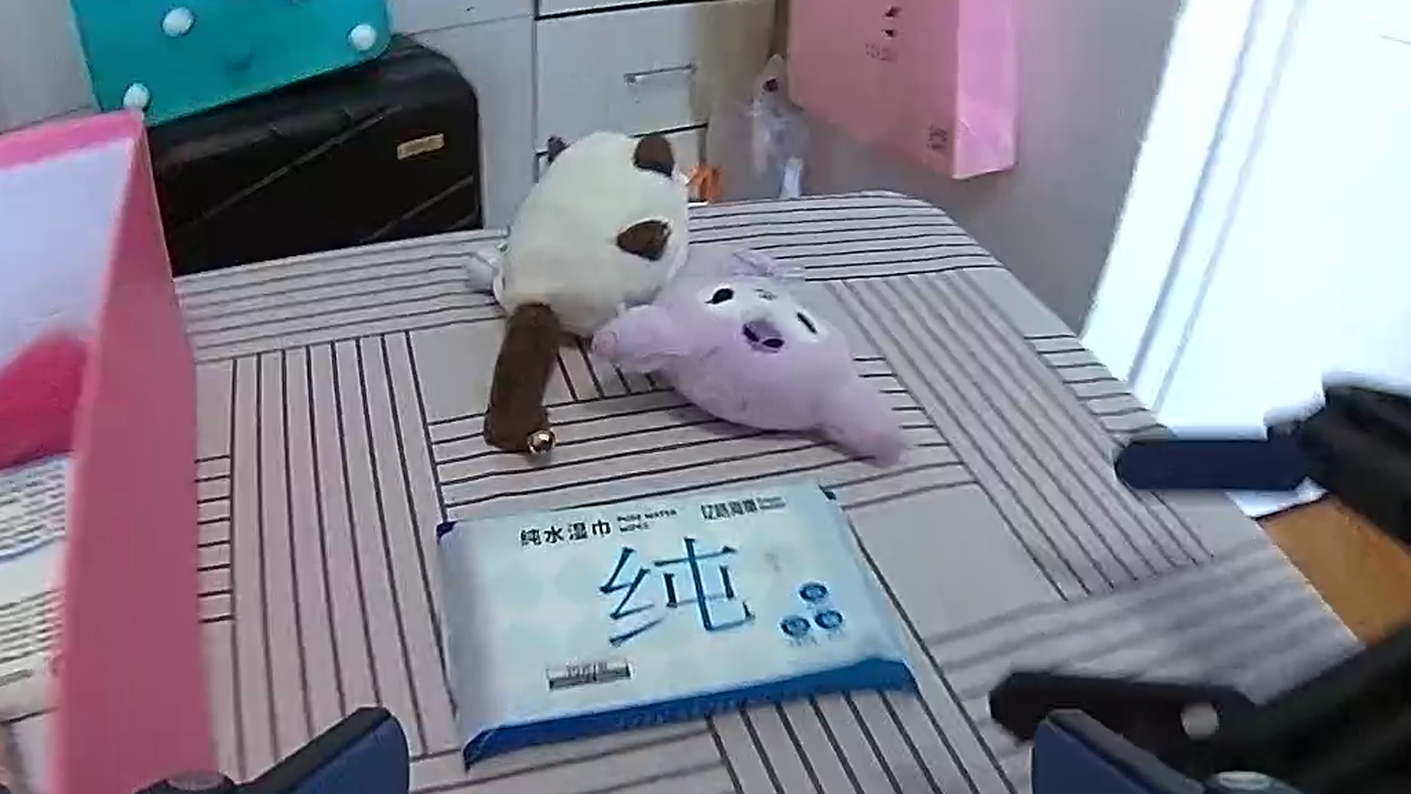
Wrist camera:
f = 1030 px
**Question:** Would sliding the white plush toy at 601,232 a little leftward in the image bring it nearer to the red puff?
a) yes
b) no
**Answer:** a

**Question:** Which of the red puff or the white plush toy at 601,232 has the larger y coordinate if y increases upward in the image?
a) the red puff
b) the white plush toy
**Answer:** b

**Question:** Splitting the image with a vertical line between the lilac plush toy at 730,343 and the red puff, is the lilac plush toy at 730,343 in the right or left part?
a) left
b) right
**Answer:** b

